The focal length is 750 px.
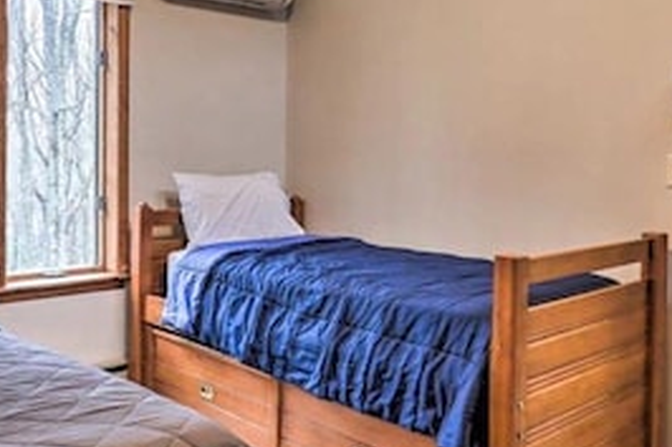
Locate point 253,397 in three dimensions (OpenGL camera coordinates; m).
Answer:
(-0.33, -0.67, -2.98)

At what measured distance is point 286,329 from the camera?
277 cm

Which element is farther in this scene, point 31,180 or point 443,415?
point 31,180

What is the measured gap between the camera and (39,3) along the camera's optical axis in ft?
11.1

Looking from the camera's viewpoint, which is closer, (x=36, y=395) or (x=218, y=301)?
(x=36, y=395)

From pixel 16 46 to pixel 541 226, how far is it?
2468mm

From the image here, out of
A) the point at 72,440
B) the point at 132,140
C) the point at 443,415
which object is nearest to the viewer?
the point at 72,440

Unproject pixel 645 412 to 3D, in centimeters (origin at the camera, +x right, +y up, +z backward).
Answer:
(112, -68, -287)

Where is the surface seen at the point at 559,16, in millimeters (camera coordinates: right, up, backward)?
(925, 869, -3134)

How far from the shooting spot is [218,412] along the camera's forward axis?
10.5 ft

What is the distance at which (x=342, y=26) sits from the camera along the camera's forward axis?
13.2 ft

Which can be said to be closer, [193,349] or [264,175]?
[193,349]

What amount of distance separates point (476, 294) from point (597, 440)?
62cm

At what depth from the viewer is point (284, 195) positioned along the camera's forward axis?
4099 millimetres

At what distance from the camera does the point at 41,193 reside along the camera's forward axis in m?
3.48

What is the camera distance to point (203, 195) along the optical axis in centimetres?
369

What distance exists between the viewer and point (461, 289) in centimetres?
265

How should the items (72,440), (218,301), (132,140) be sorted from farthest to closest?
(132,140) > (218,301) > (72,440)

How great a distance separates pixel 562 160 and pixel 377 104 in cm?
107

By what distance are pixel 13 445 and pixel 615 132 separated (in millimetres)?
2446

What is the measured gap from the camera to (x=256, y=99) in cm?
422

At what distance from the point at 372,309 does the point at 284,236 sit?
1.38m

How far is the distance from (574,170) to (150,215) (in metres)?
1.96
